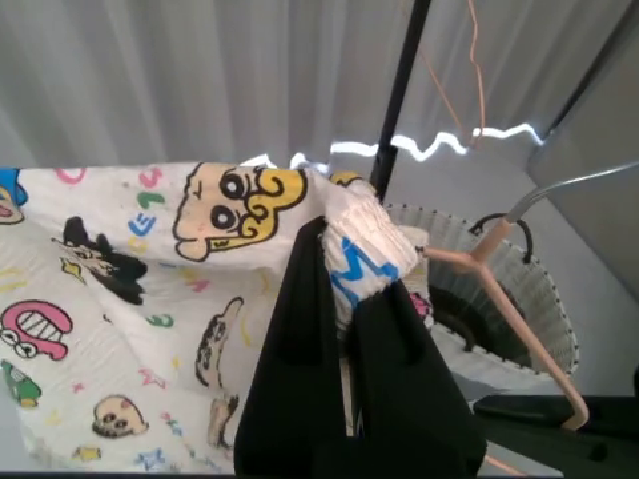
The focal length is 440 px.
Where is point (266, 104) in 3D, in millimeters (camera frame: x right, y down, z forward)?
(-178, -457, 1459)

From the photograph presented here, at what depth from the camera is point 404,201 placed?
1641 mm

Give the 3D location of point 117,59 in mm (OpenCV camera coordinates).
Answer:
(-575, -515, 1199)

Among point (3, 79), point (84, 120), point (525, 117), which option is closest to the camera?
point (3, 79)

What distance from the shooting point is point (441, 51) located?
1.47m

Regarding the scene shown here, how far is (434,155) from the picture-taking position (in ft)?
5.92

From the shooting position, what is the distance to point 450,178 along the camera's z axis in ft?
5.71

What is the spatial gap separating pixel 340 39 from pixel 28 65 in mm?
888

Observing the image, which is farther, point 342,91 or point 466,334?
point 342,91

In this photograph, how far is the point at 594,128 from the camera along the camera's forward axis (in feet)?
5.05

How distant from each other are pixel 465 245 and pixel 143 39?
40.17 inches

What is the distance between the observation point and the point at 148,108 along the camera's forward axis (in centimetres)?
134.4

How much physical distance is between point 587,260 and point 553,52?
77.2 cm

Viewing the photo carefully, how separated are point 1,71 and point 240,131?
71.4 cm

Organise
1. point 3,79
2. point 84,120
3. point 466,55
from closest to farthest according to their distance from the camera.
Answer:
1. point 3,79
2. point 84,120
3. point 466,55

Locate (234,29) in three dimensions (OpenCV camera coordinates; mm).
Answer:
(-242, -599, 1223)

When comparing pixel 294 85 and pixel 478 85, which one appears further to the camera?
pixel 478 85

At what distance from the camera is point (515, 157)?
1844 millimetres

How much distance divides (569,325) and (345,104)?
1.00m

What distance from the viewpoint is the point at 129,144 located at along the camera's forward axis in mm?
1440

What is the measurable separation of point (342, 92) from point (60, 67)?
865 millimetres

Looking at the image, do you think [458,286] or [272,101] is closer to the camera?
[458,286]

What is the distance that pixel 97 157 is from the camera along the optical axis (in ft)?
4.75
